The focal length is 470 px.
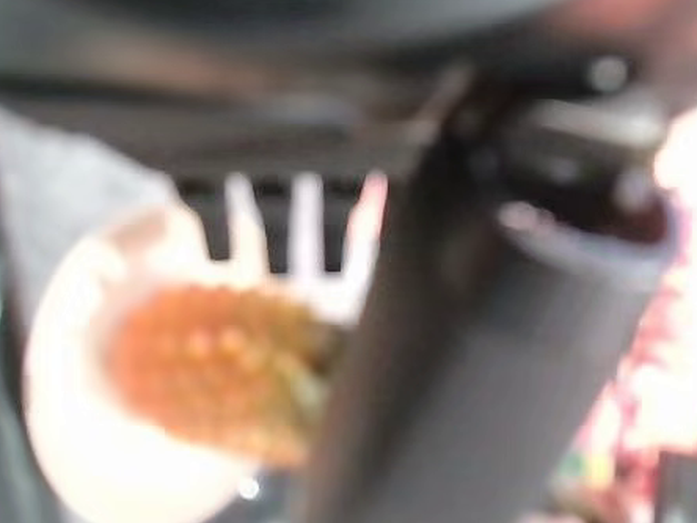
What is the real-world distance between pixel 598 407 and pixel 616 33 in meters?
0.042

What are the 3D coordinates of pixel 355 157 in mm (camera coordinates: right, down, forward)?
(1, -15, 75)

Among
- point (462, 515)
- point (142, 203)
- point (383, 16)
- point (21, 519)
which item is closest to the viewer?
point (383, 16)

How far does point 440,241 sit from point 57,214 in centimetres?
19.6

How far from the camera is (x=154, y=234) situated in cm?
21.2

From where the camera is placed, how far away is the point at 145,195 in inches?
9.23

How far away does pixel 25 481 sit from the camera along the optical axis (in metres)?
0.164

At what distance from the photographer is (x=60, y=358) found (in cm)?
16.9

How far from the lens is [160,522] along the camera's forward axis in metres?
0.222

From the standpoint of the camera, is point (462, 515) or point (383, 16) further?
point (462, 515)

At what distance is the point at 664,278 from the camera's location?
0.175 ft

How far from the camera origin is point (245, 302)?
17.7cm

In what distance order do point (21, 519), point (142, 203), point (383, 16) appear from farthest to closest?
point (142, 203), point (21, 519), point (383, 16)

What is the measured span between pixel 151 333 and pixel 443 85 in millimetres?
169

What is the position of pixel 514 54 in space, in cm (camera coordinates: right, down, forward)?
(1.6, -2.0, 5.1)

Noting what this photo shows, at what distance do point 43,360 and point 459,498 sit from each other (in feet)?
0.517

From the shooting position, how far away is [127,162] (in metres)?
0.077

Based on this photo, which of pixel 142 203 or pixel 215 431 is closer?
pixel 215 431

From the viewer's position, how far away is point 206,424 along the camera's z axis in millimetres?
172

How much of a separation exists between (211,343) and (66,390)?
0.198ft

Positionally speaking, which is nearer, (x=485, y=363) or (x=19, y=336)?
(x=485, y=363)

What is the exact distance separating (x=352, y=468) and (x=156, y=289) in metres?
0.166

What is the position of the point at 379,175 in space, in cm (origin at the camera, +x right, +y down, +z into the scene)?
(0.5, -1.4, 8.1)
